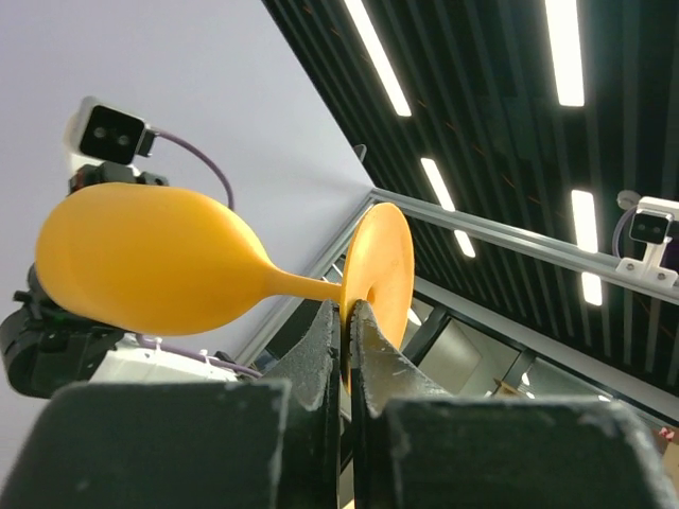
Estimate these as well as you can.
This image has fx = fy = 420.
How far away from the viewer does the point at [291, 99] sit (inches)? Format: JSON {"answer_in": 31.0}
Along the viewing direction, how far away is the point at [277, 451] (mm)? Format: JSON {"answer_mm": 34}
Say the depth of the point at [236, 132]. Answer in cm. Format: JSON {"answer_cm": 73.9}
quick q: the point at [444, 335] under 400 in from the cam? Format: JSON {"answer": true}
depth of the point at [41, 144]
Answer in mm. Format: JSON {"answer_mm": 570}
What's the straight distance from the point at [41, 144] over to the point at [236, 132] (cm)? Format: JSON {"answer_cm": 29.1}
